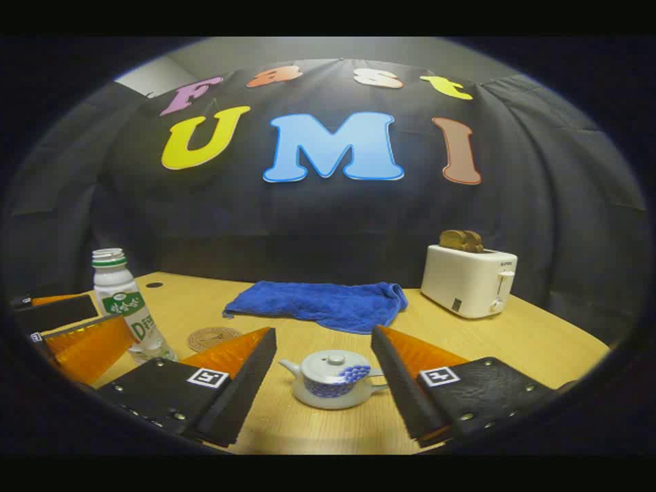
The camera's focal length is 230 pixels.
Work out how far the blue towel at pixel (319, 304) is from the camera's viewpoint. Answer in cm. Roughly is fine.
45 centimeters
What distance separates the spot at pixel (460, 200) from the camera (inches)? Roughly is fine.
22 inches
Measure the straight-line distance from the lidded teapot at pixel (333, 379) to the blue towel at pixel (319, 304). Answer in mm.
298 millimeters
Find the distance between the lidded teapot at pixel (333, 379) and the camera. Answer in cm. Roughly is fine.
16 centimeters
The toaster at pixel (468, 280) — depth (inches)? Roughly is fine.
14 inches
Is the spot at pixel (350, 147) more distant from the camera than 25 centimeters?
yes
